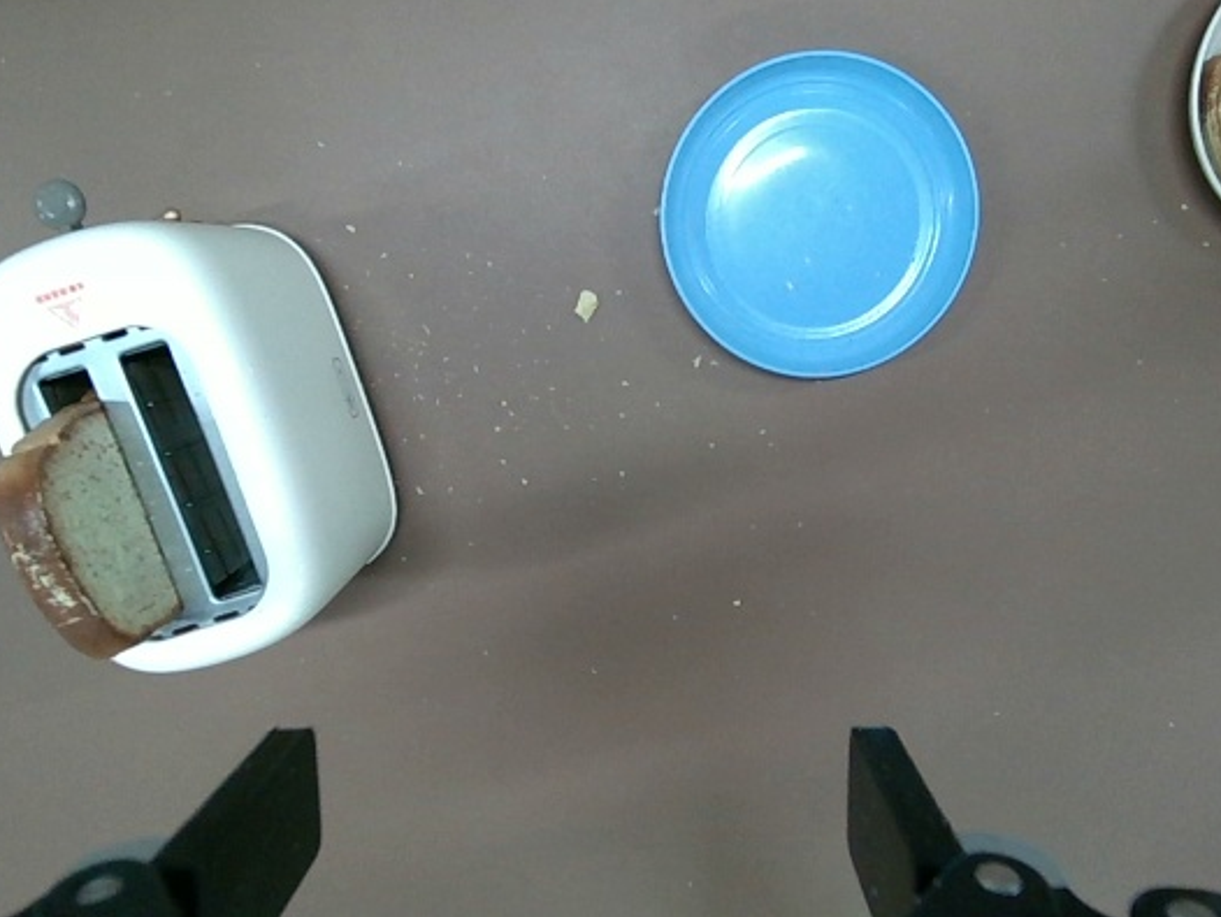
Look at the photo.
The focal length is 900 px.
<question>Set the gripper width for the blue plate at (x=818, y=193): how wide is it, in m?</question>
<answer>Close to 0.198 m.</answer>
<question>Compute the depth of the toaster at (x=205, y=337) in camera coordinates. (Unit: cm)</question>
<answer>Its depth is about 42.3 cm.</answer>
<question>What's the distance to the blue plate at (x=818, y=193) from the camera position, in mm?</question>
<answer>It's about 568 mm away.</answer>
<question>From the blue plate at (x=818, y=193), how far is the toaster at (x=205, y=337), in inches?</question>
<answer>Looks like 14.3 in.</answer>
